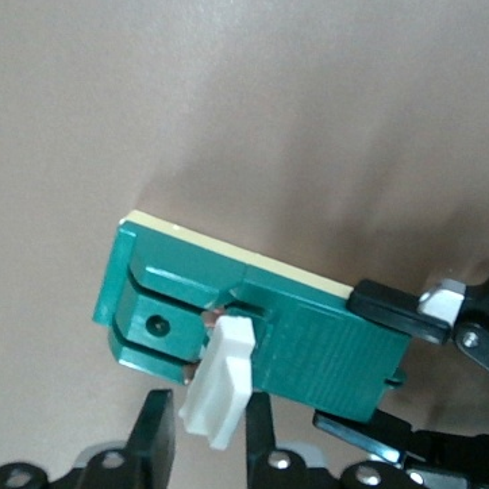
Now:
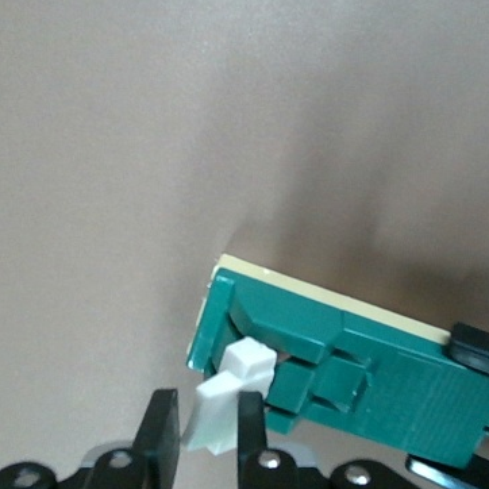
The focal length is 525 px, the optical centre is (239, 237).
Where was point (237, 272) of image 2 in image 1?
[142, 225]
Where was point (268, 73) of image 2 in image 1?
[175, 25]
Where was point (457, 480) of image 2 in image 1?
[360, 434]
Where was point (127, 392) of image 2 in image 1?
[41, 355]
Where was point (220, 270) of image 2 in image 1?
[126, 223]
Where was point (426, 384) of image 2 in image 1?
[327, 336]
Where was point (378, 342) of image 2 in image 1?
[278, 293]
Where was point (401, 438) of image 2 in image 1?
[305, 392]
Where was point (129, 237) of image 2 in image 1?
[39, 193]
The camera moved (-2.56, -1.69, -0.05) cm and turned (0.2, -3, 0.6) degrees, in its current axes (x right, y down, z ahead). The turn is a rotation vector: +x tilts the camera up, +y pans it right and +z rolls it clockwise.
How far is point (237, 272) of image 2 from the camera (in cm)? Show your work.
Same point in image 1: (142, 225)
Lens distortion: small
With the camera's turn undone = (142, 225) rotated by (-0.2, 3, -0.6) degrees = (170, 228)
Parallax in x = 170 − 237 = -67 px
Pixels from centre = 170 − 239 = -69 px
Depth = (focal length × move right − pixels from centre × move ahead) / parallax = (525 × (-2.56) − (-69) × (-0.05)) / (-67) = (-1344 − 3.45) / (-67) = -1347.45 / (-67) = 20.1 cm
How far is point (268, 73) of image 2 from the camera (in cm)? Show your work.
Same point in image 1: (175, 25)
Lens distortion: small
With the camera's turn undone = (175, 25) rotated by (-0.2, 3, -0.6) degrees = (201, 29)
Parallax in x = 201 − 268 = -67 px
Pixels from centre = 201 − 239 = -38 px
Depth = (focal length × move right − pixels from centre × move ahead) / parallax = (525 × (-2.56) − (-38) × (-0.05)) / (-67) = (-1344 − 1.9) / (-67) = -1345.9 / (-67) = 20.1 cm
